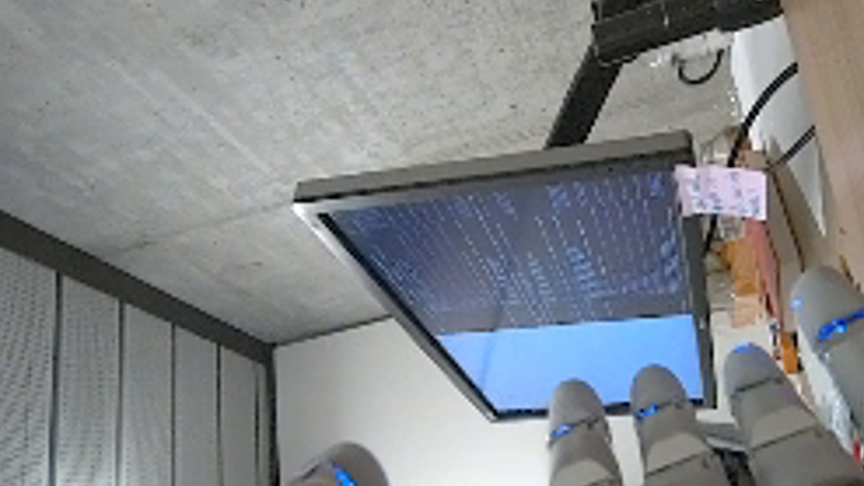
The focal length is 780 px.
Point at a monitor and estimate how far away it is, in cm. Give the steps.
Location: (529, 270)
Edges: (380, 296), (697, 268)
Size in the image = √((697 − 380)² + (296 − 268)²) = 318 px
Real size ≈ 35.4 cm
Distance from the camera = focal length × real size / size in the image = 780 × 35.4 / 318 = 86.8 cm
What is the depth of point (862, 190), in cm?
46.5
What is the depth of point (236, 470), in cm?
236.8
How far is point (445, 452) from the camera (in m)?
2.501
